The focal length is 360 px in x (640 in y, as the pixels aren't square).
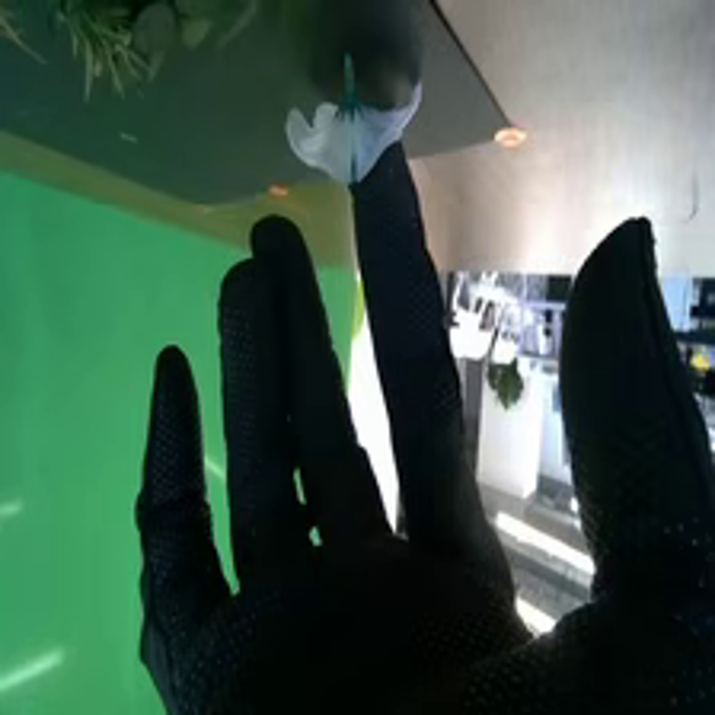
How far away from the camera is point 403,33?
11.6 centimetres

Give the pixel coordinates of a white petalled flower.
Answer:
(339, 142)
